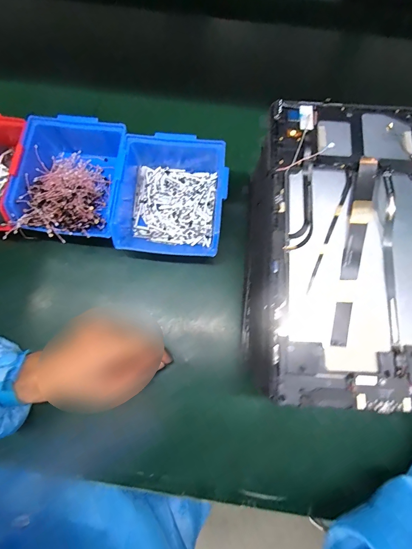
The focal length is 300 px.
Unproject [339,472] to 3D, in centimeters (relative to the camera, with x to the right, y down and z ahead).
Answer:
(14.7, 21.9, 33.2)

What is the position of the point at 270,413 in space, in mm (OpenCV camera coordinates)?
(76, 165, 358)

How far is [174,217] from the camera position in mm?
400

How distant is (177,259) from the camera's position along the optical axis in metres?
0.395

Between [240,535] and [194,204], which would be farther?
[240,535]

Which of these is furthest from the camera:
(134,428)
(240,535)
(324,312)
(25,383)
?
(240,535)

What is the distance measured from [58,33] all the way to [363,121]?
688 millimetres

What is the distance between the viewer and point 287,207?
239 millimetres

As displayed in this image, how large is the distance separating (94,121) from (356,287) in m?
0.346

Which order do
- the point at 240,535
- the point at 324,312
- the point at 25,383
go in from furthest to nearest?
1. the point at 240,535
2. the point at 25,383
3. the point at 324,312

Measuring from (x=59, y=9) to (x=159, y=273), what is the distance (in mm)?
586

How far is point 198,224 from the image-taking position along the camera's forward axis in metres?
0.394

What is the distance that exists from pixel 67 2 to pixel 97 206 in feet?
1.521

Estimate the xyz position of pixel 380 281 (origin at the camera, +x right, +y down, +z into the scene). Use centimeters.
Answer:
(13.3, 0.5, 23.0)

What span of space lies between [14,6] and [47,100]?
0.640 ft

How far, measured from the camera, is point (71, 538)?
31.2 cm

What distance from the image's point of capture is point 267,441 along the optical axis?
0.352 metres

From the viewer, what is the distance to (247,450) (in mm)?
347

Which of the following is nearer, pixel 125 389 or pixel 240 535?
pixel 125 389

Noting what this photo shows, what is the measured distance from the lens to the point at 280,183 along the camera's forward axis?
243mm

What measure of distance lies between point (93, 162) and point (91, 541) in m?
0.440

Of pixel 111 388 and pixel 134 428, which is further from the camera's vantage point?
pixel 134 428

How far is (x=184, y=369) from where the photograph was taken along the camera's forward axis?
364 millimetres
